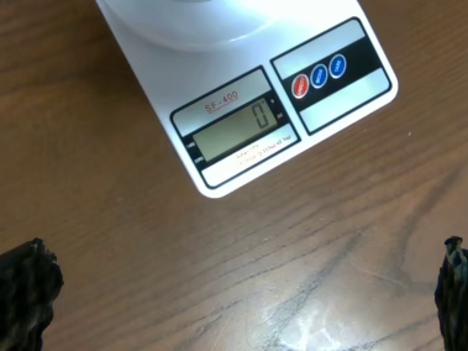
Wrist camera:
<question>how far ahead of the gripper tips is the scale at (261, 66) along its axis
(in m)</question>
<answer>Roughly 0.179 m.</answer>
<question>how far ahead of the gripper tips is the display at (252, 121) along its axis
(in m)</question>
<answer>Roughly 0.162 m.</answer>
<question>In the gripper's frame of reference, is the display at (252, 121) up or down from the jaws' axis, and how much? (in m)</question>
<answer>0.037 m down.</answer>
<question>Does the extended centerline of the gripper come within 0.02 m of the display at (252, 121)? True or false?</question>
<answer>False.</answer>
